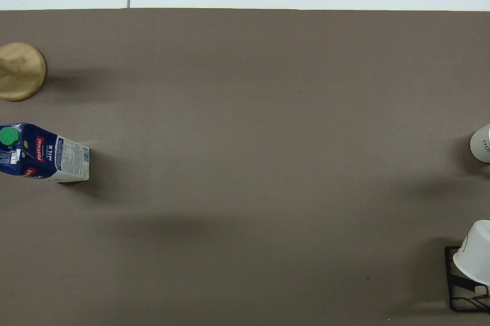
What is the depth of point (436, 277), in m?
0.839
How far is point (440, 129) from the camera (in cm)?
87.3
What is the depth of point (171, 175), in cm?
85.8
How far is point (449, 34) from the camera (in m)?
0.889
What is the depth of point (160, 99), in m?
0.879
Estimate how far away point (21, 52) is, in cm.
87.8
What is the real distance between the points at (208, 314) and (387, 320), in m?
0.370
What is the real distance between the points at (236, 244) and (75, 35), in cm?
59.0
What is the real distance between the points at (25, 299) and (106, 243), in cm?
19.5
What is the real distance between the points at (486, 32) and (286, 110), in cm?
47.9
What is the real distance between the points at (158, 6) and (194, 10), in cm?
8.0
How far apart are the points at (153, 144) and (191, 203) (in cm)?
15.6
